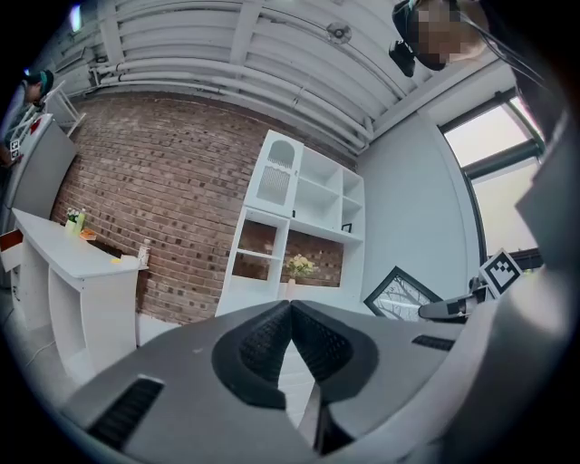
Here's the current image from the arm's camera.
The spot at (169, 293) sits 714 mm from the camera.
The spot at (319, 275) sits 1198 mm from the camera.
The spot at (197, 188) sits 911 mm from the camera.
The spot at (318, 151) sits 1509 mm from the camera.
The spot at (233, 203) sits 1009 mm from the camera.
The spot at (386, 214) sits 1256 mm from the camera.
